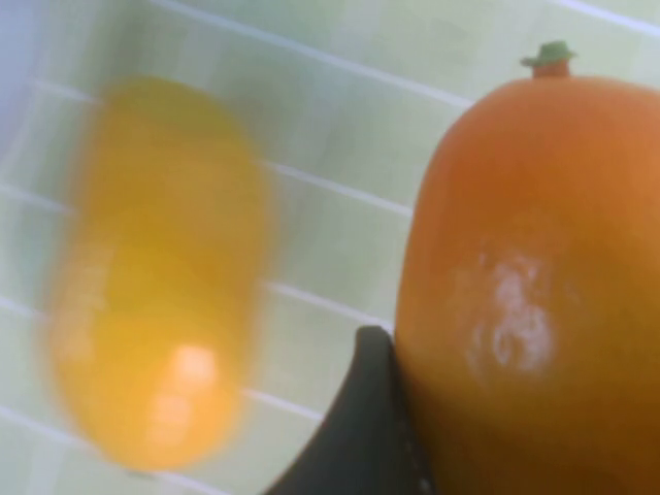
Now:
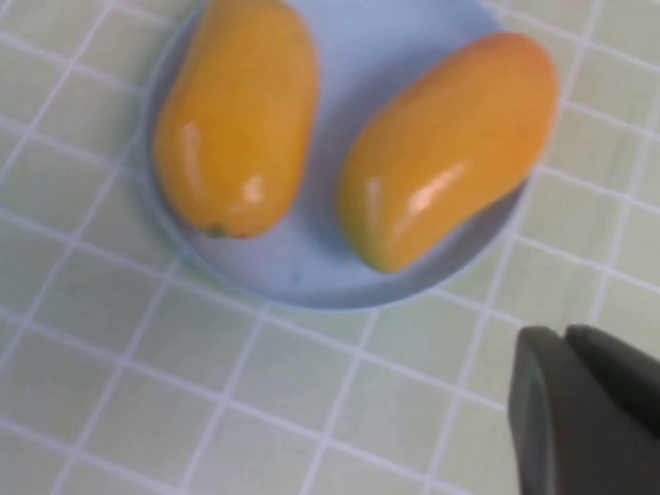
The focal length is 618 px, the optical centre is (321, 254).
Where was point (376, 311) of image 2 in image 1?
out of view
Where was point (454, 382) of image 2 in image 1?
out of view
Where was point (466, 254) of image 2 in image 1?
out of view
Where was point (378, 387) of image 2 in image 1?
out of view
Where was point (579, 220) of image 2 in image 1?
out of view
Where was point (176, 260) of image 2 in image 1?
out of view
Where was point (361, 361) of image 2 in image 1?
out of view
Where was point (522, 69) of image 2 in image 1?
out of view
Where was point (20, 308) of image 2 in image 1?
out of view
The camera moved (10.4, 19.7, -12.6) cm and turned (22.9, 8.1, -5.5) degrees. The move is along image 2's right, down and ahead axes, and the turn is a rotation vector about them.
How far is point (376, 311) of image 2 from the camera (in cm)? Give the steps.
Match in image 1: out of view, so can't triangulate
Depth by eye ≈ 29.5 cm
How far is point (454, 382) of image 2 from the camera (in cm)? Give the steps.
Match in image 1: out of view, so can't triangulate
Depth by eye ≈ 28.8 cm
